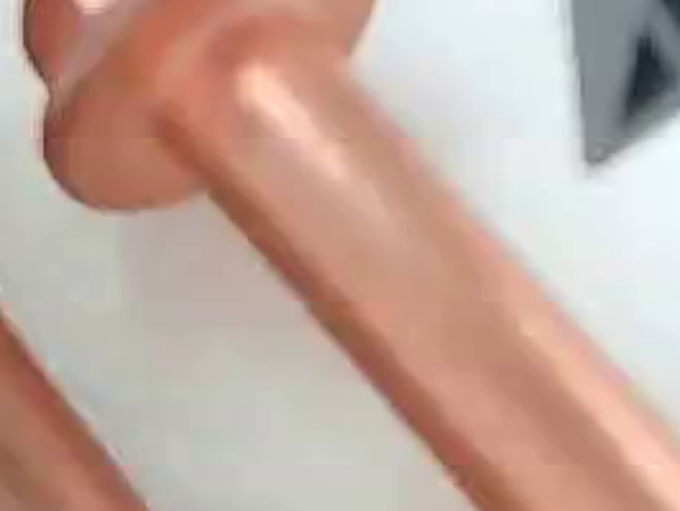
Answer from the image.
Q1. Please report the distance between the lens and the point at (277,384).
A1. Relative to the camera, the point at (277,384) sits at a depth of 0.139 meters.

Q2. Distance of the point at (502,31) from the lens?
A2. From where the picture was taken, the point at (502,31) is about 0.130 meters away.

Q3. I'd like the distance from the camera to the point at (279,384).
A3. Looking through the camera, the point at (279,384) is about 0.139 meters away.

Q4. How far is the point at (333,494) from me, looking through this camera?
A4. The point at (333,494) lies at roughly 0.145 meters from the camera.

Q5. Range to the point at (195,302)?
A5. The point at (195,302) lies at roughly 0.135 meters from the camera.

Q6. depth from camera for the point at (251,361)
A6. The distance between the camera and the point at (251,361) comes out to 0.138 meters.

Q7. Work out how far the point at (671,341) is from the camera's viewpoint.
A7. The point at (671,341) lies at roughly 0.145 meters from the camera.

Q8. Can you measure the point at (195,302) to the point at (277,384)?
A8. The segment joining the point at (195,302) and the point at (277,384) has a length of 0.014 meters.

